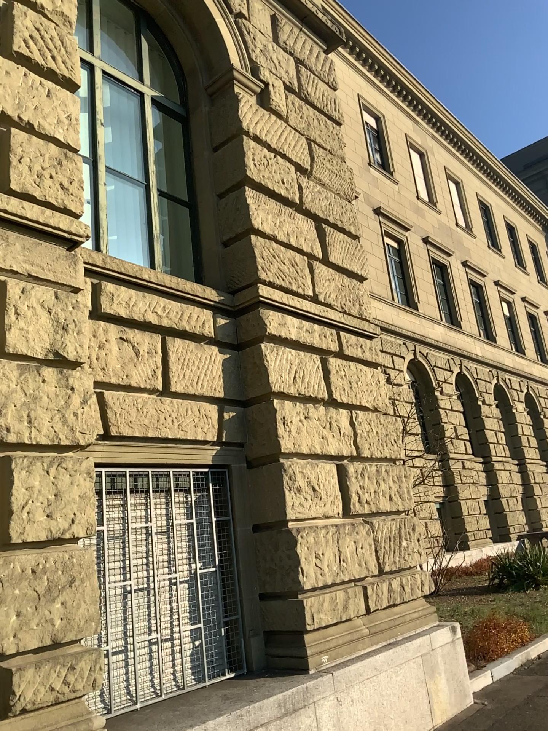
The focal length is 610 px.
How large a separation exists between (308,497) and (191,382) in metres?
1.33

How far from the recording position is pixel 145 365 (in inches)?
177

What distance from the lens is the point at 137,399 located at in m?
4.33

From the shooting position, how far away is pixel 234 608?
470 centimetres

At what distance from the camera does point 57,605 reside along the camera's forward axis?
3086 millimetres

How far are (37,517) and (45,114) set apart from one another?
2555mm

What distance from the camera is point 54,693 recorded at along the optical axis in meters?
3.00

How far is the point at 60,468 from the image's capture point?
10.9 feet

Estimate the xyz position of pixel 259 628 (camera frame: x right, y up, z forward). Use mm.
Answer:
(-98, -2047, 4598)

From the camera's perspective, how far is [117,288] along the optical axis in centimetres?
444

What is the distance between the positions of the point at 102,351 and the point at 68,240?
778mm

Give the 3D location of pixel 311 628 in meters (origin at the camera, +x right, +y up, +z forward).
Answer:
(0.30, -2.09, 4.69)

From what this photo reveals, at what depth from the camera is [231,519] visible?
4.88 metres

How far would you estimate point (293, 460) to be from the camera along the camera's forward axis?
498cm

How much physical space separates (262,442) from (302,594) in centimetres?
120

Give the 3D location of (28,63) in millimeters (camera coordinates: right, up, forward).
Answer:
(-1604, 1936, 3988)
